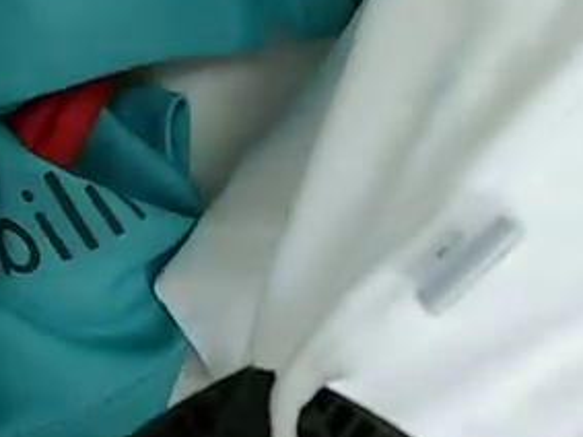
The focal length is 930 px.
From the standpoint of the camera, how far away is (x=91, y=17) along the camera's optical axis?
18.4 cm

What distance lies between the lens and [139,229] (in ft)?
0.647

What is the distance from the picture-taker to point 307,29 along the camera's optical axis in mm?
199

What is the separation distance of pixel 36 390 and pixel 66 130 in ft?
0.183

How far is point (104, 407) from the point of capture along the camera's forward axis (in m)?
0.206

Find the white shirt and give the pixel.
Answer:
[557,147]

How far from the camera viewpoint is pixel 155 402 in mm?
217

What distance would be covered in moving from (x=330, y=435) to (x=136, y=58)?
0.325 ft

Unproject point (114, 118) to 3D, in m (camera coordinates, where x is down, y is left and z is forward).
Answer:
(-0.022, 0.039, 0.211)

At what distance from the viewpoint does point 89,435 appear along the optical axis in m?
0.208

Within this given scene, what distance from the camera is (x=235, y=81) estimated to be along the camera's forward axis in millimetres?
215

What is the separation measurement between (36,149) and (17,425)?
0.192 feet

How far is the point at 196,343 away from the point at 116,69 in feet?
0.208

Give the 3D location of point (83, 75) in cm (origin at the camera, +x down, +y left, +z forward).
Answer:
(-2.8, 4.1, 18.6)

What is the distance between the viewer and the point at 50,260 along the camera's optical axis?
0.640ft
